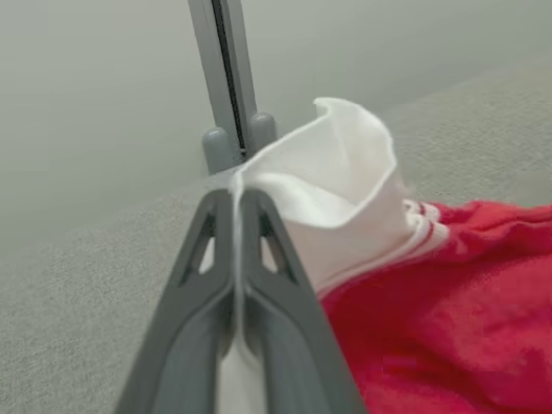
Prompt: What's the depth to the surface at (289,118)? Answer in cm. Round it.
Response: 79cm

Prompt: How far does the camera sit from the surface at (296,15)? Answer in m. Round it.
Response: 0.70m

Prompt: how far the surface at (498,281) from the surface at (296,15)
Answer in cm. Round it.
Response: 59cm

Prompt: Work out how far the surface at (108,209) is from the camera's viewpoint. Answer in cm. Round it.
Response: 73cm

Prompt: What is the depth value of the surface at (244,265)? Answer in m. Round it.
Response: 0.08m

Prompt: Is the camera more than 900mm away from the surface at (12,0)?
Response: no

